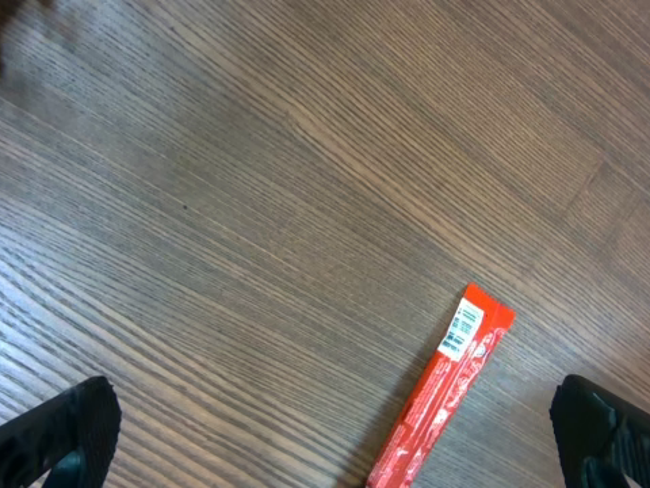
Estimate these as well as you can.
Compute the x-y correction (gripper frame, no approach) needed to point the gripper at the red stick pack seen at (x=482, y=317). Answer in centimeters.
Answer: right by 8 cm / down by 8 cm
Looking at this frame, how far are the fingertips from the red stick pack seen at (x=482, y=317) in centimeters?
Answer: around 18 cm
